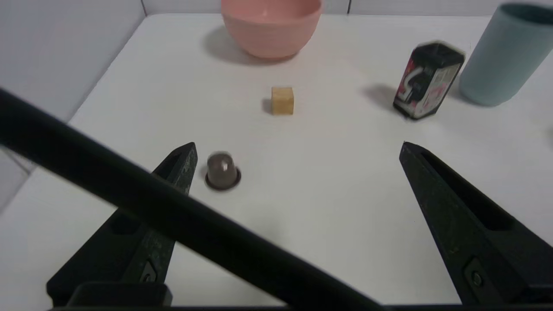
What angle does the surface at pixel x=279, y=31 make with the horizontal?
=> 73°.
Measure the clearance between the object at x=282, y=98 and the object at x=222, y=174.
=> 10 centimeters.
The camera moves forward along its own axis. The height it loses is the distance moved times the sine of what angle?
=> 48°.
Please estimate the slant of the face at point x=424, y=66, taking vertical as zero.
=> 2°.
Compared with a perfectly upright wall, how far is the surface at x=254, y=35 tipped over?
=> 16°.
